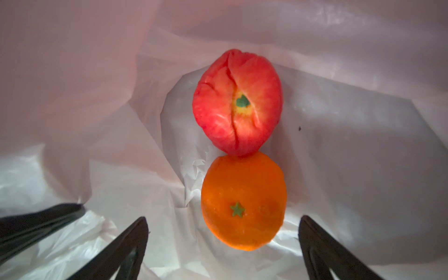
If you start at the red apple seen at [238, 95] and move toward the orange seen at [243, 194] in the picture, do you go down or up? Down.
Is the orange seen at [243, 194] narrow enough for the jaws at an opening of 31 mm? Nope.
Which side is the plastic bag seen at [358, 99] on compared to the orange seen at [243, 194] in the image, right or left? Right.
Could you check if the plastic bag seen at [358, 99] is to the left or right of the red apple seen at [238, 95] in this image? Right.
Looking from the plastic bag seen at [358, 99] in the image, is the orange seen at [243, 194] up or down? Down.
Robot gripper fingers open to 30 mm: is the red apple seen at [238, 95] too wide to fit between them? Yep.
